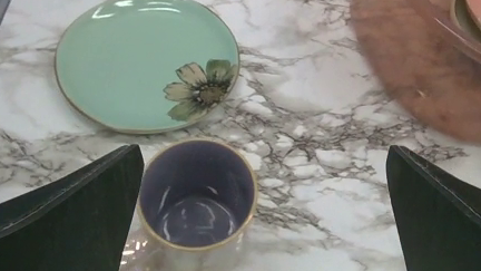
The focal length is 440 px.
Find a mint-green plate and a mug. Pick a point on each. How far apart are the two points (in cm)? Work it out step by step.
Mint-green plate: pixel (147, 63), depth ≈ 49.8 cm
Mug: pixel (196, 207), depth ≈ 38.4 cm
Difference in the image plane ≈ 15.9 cm
Depth difference = 49.8 − 38.4 = 11.4 cm
Total distance = √(difference in the image plane² + depth difference²) = √(15.9² + 11.4²) = 19.6 cm
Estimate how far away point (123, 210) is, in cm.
13.3
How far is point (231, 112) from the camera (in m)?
0.490
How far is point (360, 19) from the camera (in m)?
0.599
